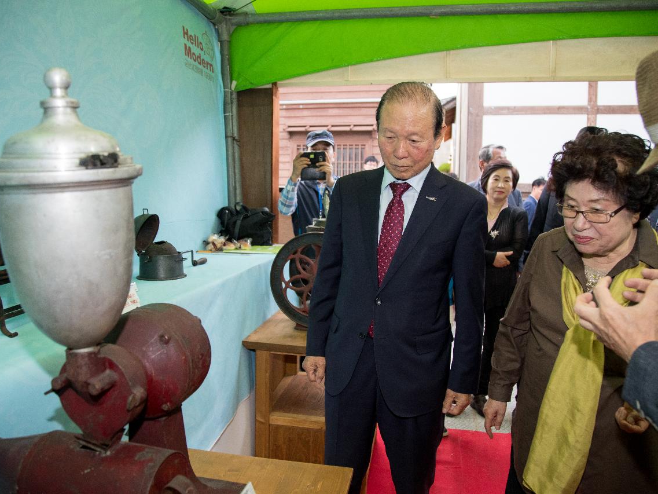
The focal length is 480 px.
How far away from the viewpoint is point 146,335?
2.63 feet

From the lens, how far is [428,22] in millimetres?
4000

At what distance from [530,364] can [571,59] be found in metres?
3.42

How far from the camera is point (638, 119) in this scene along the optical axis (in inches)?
288

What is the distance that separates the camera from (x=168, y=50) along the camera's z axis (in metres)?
3.06

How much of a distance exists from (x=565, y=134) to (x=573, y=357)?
22.8 ft

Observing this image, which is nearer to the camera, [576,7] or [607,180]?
[607,180]

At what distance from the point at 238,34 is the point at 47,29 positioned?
227cm

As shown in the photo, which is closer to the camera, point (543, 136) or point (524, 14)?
point (524, 14)

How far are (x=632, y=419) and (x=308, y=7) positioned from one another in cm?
367

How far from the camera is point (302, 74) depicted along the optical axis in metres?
4.14

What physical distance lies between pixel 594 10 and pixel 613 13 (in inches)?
7.1

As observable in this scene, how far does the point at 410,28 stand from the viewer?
4.01 m

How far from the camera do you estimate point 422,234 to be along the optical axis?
62.9 inches

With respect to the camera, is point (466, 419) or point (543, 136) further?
point (543, 136)

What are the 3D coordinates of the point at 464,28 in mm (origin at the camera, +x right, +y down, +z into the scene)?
(1112, -1800, 3990)

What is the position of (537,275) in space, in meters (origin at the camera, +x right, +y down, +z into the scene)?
(0.69, 0.09, 1.61)

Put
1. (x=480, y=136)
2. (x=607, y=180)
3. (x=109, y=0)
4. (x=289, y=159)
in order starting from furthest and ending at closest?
1. (x=289, y=159)
2. (x=480, y=136)
3. (x=109, y=0)
4. (x=607, y=180)

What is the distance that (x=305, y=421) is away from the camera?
98.3 inches

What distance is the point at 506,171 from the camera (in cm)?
325

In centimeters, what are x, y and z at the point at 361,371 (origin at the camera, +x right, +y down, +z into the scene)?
(11, 43, 168)

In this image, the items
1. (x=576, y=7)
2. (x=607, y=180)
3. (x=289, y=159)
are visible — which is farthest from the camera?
(x=289, y=159)

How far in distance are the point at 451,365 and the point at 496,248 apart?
1721 millimetres
